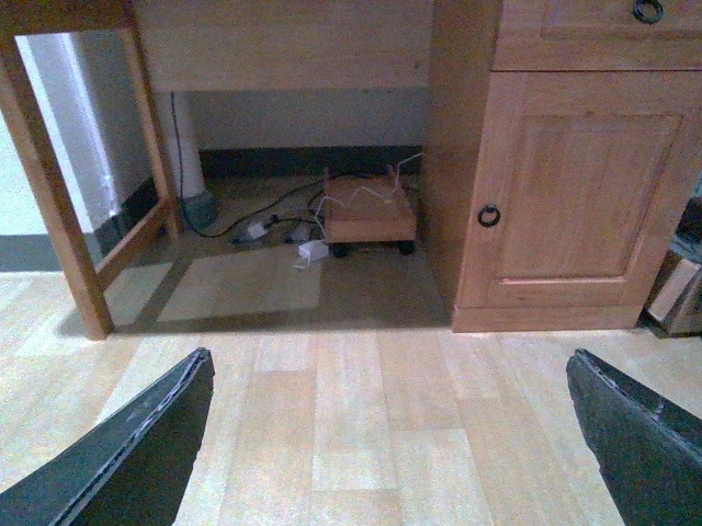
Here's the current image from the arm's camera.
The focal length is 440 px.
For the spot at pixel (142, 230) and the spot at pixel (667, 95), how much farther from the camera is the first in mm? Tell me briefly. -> It's 445 millimeters deeper.
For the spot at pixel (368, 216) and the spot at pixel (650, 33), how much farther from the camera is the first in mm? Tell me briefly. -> It's 584 millimeters deeper.
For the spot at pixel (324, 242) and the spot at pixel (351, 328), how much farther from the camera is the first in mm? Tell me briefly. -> It's 298 millimeters deeper.
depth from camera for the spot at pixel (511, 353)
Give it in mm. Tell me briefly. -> The spot at pixel (511, 353) sits about 902 millimeters away.
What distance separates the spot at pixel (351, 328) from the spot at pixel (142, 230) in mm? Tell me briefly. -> About 640 millimeters.
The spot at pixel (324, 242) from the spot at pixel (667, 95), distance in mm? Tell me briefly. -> 848 millimeters or so.
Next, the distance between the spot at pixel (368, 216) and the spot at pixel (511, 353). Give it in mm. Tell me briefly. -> About 558 millimeters apart.
